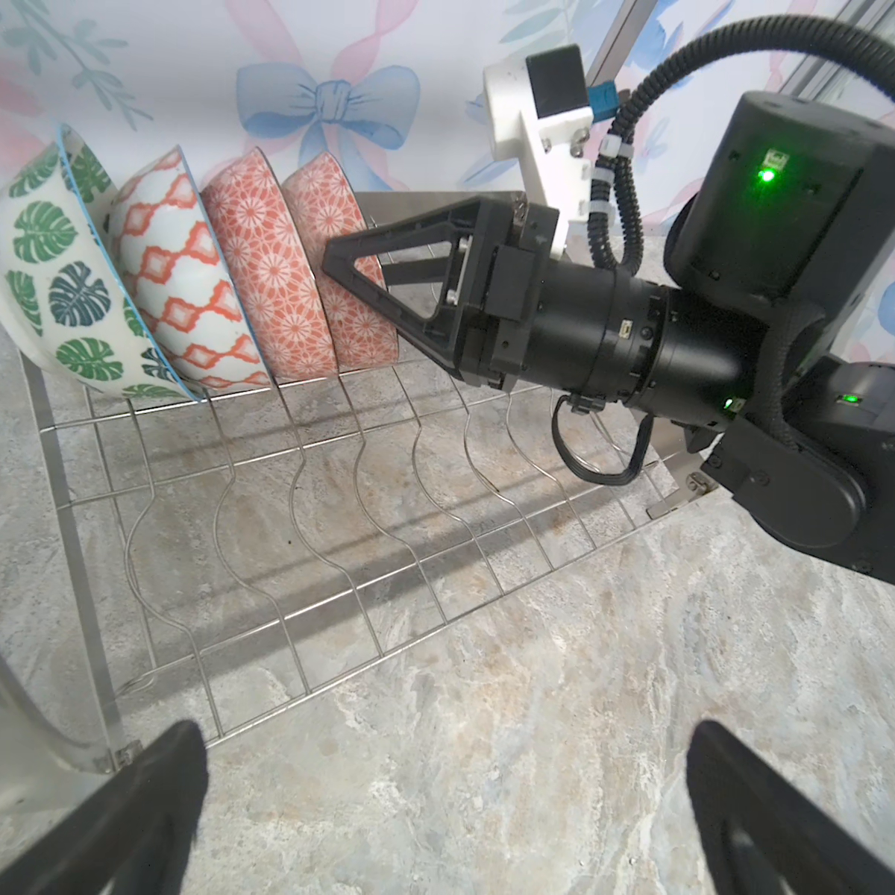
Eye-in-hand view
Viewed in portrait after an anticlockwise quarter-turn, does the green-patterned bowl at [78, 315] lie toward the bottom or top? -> bottom
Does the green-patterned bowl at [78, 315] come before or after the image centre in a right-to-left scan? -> after
